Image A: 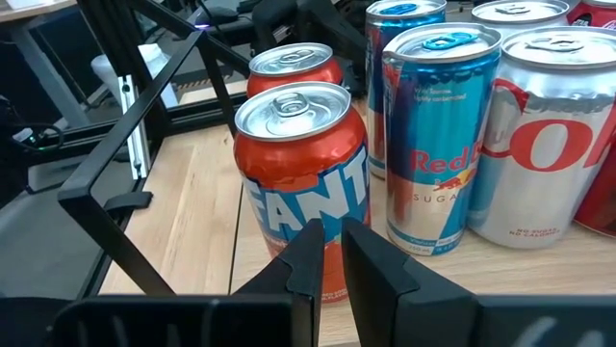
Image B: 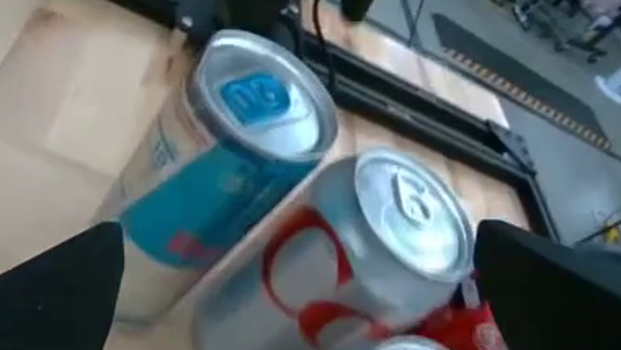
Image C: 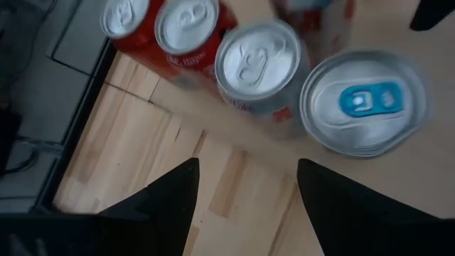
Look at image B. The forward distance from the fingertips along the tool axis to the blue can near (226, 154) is 48 millimetres.
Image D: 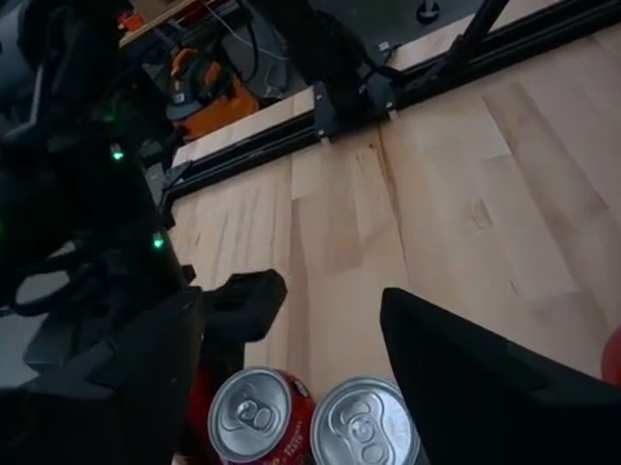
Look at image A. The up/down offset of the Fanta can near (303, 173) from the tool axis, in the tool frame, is 11 millimetres up.
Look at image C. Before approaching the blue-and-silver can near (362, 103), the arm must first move 54 millimetres right and 30 millimetres up.
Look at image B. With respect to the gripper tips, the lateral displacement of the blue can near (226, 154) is 20 millimetres left.
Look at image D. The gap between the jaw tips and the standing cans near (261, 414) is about 146 millimetres.
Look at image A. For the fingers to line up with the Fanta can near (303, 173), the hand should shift 12 millimetres left.
